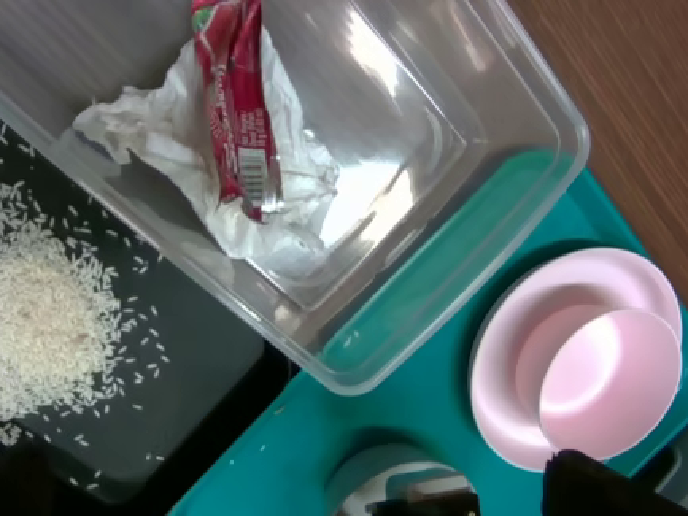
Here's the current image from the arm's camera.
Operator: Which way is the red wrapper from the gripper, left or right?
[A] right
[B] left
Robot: B
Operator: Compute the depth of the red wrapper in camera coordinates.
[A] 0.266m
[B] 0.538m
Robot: A
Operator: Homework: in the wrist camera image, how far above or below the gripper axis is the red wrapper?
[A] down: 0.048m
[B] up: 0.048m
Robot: B
